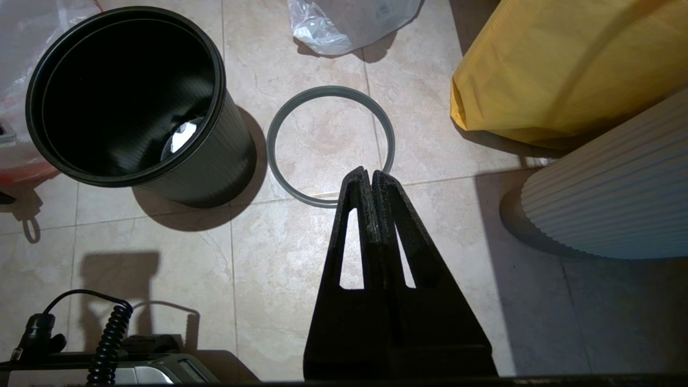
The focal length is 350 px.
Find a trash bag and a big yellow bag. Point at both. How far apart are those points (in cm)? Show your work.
Trash bag: at (337, 26), depth ≈ 70.5 cm
Big yellow bag: at (574, 62), depth ≈ 43.5 cm
Offset in the image plane ≈ 35.6 cm
Depth offset = 70.5 - 43.5 = 27.0 cm
Total distance = sqrt(offset in the image plane^2 + depth offset^2) = sqrt(35.6^2 + 27.0^2) = 44.7 cm
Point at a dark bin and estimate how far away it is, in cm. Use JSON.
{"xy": [127, 79], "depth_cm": 55.3}
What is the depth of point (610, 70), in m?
0.423
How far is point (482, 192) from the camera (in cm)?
67.6
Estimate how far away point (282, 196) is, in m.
0.677
